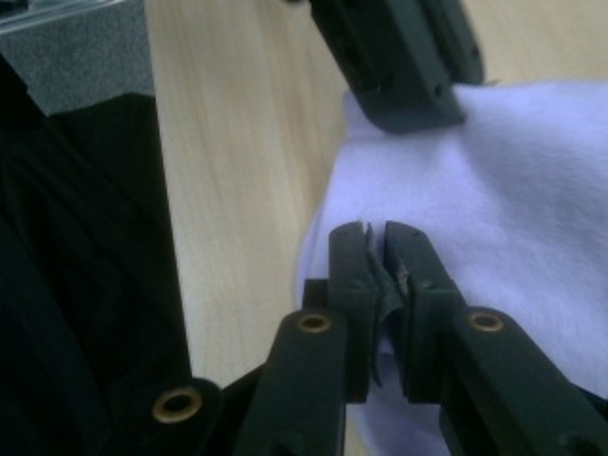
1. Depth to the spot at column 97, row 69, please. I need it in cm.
98.0 centimeters
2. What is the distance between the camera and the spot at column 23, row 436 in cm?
20.1 centimeters
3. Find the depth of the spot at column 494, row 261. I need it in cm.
9.0 centimeters
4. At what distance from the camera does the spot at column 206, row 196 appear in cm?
14.3 centimeters
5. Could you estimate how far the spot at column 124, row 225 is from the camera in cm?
26.2 centimeters
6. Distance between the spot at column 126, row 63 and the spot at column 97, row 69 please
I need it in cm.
6.8 centimeters
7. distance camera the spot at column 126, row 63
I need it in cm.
97.4 centimeters
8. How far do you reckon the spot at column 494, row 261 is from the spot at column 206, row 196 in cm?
9.4 centimeters
